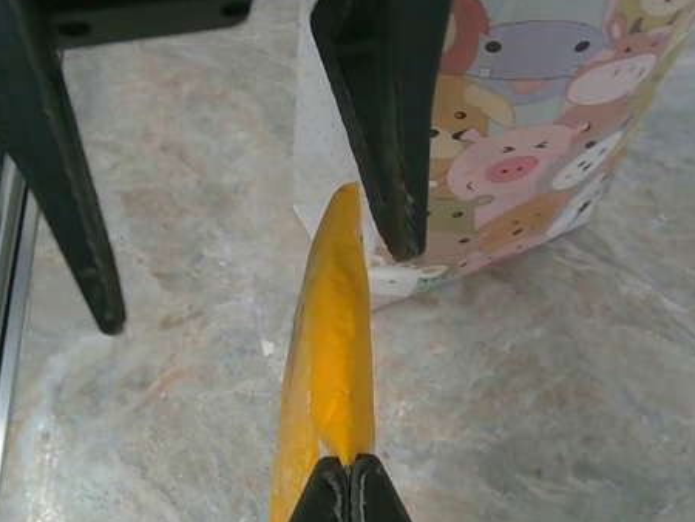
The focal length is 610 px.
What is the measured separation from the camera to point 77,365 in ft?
1.286

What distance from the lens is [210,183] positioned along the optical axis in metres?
0.492

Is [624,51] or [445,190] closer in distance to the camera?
[624,51]

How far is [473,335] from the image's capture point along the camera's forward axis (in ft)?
1.382

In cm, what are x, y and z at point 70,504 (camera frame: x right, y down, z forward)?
(-16.0, 14.1, 34.2)

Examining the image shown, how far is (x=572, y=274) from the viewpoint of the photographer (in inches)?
17.99

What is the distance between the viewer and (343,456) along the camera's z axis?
0.092 metres

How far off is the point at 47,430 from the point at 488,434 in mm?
275

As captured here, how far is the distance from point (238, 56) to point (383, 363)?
1.152 feet

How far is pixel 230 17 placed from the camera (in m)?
0.156

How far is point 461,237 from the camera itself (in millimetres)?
355

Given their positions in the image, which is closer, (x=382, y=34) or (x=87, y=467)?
(x=382, y=34)

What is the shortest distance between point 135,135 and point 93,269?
0.445 m

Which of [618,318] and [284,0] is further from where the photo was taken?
[284,0]

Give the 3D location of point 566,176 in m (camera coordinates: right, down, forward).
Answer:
(0.121, -0.047, 0.338)

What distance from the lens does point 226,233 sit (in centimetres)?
46.2
